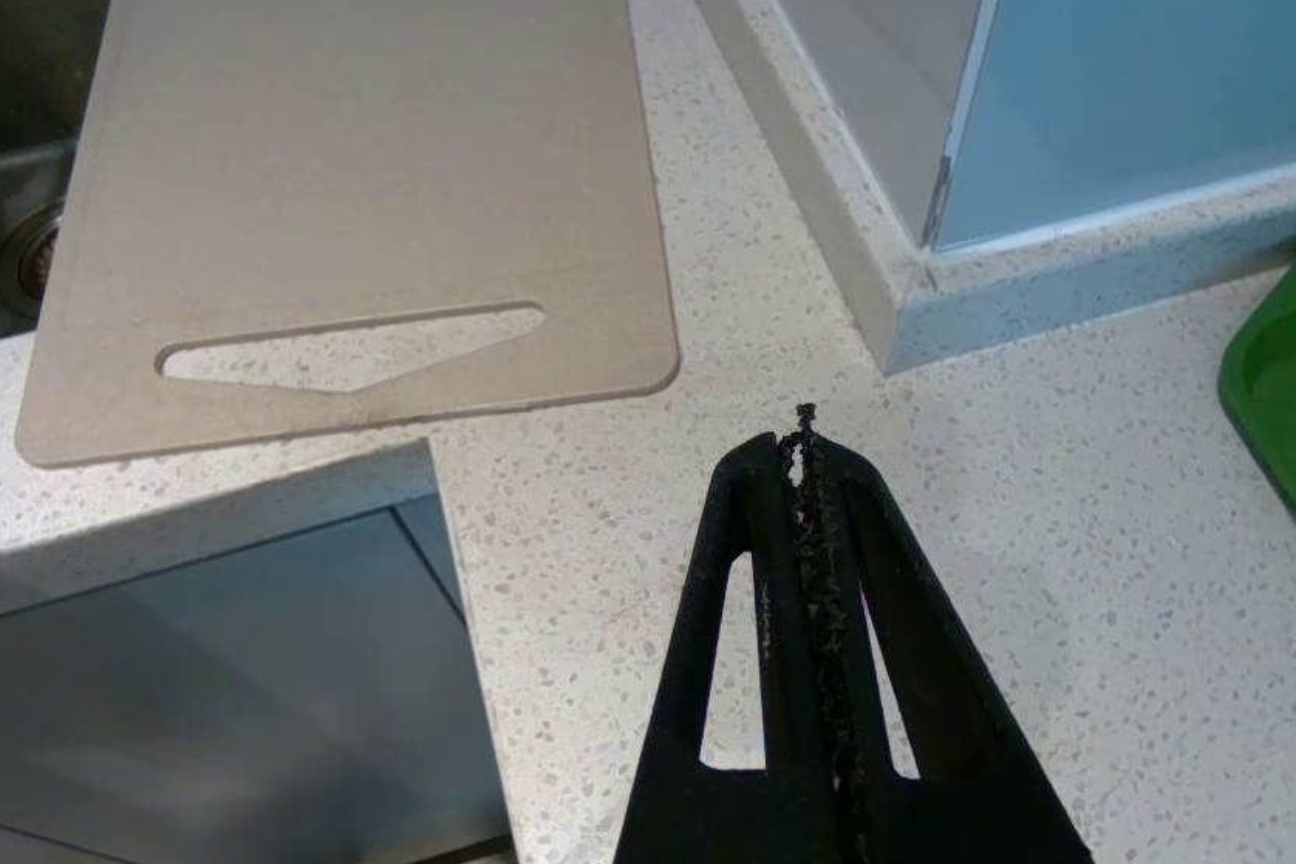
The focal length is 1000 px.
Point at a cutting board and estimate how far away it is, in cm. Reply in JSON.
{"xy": [361, 155], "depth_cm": 40.5}
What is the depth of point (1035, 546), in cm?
32.0
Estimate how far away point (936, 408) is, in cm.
34.6
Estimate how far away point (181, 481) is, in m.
0.348
